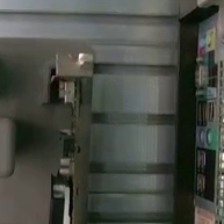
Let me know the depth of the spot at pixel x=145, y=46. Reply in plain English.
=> I'd estimate 377 millimetres.
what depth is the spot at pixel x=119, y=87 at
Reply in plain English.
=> 373 millimetres.
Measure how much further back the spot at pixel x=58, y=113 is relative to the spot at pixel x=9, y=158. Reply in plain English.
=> Roughly 145 millimetres.
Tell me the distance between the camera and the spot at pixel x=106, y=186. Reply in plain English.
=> 371 millimetres, roughly.
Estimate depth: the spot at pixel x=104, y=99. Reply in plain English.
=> 372 millimetres.
